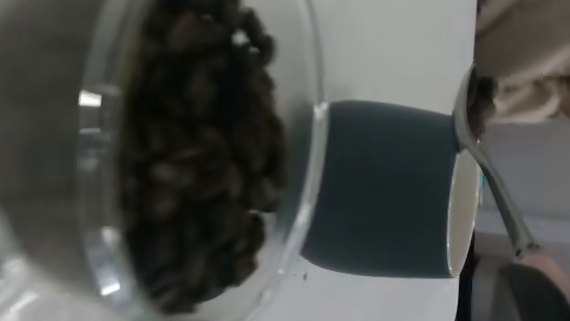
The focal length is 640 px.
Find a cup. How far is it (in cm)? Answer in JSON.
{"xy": [398, 200], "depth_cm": 29.2}
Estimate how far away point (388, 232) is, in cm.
29.5
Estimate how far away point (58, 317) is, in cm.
19.7
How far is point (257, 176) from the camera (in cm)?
14.2
